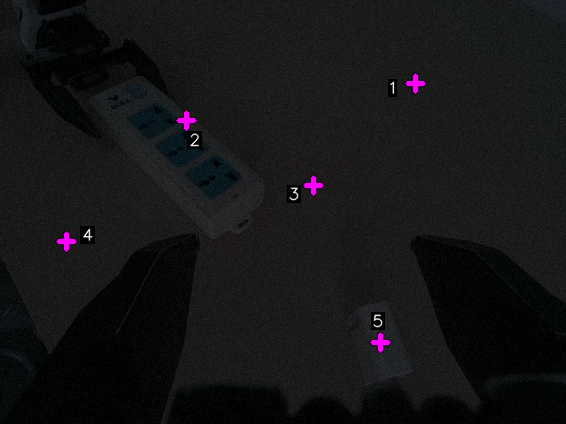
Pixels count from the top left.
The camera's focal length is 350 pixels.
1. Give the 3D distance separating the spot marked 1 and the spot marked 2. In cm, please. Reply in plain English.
Just about 27.6 cm.
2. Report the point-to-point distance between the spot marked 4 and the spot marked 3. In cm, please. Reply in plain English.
It comes to 19.8 cm.
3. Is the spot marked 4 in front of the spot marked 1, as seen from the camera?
Yes.
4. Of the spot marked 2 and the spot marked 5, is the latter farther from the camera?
No.
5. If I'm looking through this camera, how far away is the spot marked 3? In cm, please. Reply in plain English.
It's roughly 30.5 cm from the lens.
